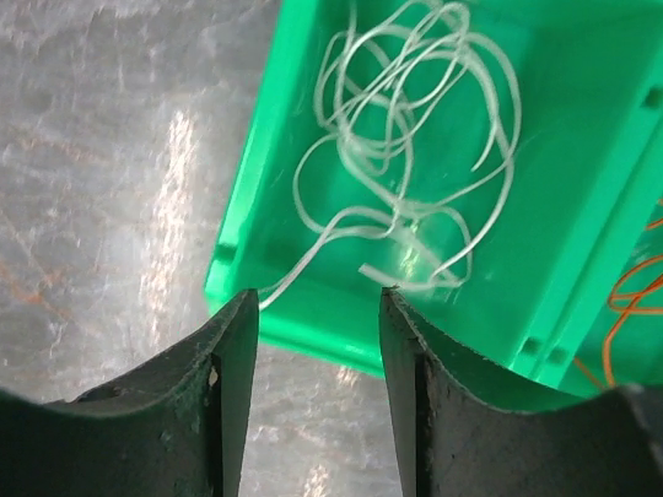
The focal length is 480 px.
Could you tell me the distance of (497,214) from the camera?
0.219 meters

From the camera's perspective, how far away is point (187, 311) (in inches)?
10.04

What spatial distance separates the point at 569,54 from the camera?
19.0 centimetres

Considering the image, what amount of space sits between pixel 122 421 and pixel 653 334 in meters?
0.271

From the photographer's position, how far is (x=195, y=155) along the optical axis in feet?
0.758

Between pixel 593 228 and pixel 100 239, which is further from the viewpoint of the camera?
pixel 100 239

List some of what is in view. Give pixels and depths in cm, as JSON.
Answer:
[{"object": "green bin", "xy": [290, 231], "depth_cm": 23.7}]

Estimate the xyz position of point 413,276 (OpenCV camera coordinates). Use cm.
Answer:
(4.1, 1.4, 24.1)

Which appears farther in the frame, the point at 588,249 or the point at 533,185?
the point at 533,185

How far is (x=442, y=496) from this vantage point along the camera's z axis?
78mm

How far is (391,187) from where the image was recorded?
0.741ft

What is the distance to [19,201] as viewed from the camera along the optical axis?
9.41 inches

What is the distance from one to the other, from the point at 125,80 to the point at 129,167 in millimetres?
41

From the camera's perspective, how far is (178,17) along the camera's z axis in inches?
8.40

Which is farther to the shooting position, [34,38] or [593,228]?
[34,38]

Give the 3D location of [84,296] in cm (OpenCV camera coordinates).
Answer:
(-13.2, 2.6, 25.4)

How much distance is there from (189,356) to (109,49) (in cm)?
18.3

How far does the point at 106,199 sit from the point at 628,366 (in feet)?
0.920
